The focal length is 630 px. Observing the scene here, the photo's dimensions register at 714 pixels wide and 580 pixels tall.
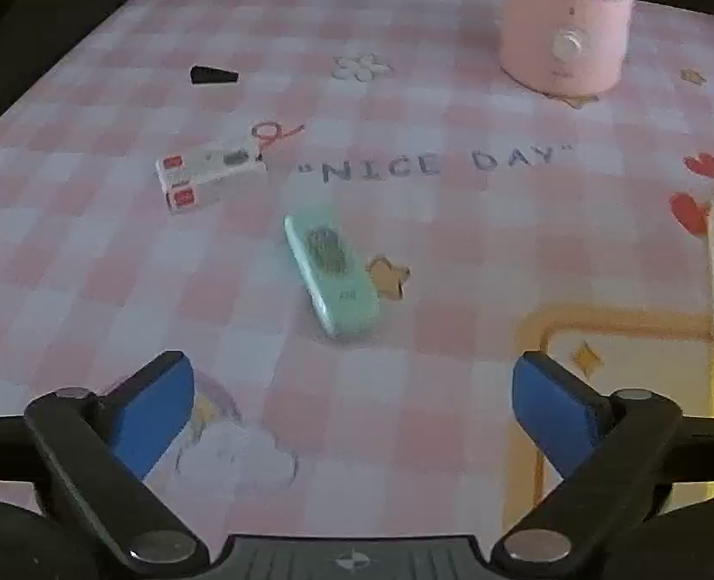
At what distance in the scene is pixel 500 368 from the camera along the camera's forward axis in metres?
0.256

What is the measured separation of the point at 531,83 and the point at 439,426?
0.248 meters

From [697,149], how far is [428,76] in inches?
7.15

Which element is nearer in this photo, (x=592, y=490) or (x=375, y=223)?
(x=592, y=490)

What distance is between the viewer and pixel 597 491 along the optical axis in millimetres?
68

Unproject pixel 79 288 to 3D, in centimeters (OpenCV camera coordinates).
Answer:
(-13.4, 0.2, 28.9)

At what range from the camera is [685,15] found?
0.470 meters

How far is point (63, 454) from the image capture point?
2.87 inches

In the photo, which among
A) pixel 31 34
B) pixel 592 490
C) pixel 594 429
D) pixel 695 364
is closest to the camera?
pixel 592 490

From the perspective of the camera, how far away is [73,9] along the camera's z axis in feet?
1.489

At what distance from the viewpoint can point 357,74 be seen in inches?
15.94

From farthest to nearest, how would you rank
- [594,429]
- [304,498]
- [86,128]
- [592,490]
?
[86,128], [304,498], [594,429], [592,490]

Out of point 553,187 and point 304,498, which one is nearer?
point 304,498

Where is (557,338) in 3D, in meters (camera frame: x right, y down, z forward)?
(0.085, 0.022, 0.264)

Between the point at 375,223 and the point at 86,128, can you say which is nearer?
the point at 375,223

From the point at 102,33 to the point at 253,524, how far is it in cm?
42.7

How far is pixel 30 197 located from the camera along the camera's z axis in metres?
0.336

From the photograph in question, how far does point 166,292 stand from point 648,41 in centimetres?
40.1

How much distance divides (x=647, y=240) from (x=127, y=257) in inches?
10.23

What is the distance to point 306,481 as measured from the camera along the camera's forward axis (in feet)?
0.745

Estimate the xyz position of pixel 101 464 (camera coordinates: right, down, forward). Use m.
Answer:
(-0.031, 0.022, 0.072)

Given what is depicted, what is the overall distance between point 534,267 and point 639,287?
0.170ft

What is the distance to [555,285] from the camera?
283 mm
